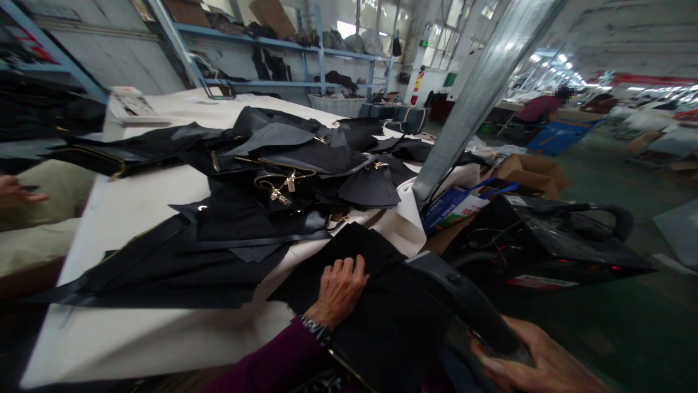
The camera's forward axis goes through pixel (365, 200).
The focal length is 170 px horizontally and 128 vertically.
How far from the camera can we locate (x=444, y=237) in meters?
0.858

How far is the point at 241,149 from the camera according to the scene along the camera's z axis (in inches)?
17.24

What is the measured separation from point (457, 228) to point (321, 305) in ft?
2.667

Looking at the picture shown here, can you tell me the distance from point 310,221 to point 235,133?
639 mm

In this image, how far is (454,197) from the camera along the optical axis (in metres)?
0.851

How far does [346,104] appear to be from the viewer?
3.051 m

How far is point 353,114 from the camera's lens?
3.347 metres

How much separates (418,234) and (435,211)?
1.740 ft

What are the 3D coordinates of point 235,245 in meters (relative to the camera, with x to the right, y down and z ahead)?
(-0.234, 0.108, 0.306)

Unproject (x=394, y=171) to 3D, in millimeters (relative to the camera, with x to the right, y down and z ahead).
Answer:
(108, -133, 607)

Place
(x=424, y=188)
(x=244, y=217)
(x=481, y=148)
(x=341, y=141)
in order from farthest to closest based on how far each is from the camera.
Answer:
(x=481, y=148) → (x=341, y=141) → (x=424, y=188) → (x=244, y=217)

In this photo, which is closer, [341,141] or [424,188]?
[424,188]

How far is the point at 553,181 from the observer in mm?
1336

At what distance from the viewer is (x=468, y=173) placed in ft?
3.080

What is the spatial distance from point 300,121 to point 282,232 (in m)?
0.597

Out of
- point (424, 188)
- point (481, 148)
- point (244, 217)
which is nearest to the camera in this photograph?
point (244, 217)

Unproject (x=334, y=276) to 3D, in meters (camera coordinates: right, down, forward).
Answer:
(-0.055, 0.185, 0.308)

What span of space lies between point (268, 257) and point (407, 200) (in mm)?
339

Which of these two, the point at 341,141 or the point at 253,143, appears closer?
the point at 253,143

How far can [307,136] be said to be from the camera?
546mm

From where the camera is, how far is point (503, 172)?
156.1 cm

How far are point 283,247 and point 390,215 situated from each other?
24.5cm

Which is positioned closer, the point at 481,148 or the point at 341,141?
the point at 341,141
